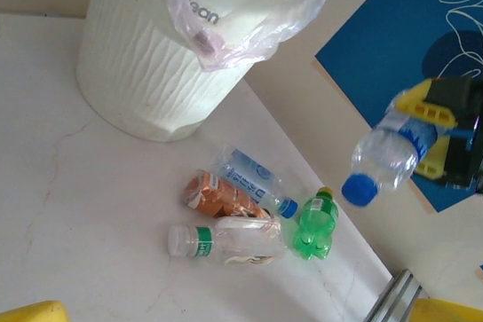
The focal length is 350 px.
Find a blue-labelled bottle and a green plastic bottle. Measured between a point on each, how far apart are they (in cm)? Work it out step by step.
Blue-labelled bottle: pixel (233, 166), depth ≈ 53.7 cm
Green plastic bottle: pixel (319, 215), depth ≈ 58.9 cm
Difference across the image ≈ 16.6 cm
Depth difference = 58.9 - 53.7 = 5.2 cm
Distance = sqrt(difference across the image^2 + depth difference^2) = sqrt(16.6^2 + 5.2^2) = 17.4 cm
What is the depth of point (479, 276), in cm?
67.1
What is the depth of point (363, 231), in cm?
80.1
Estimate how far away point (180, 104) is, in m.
0.480
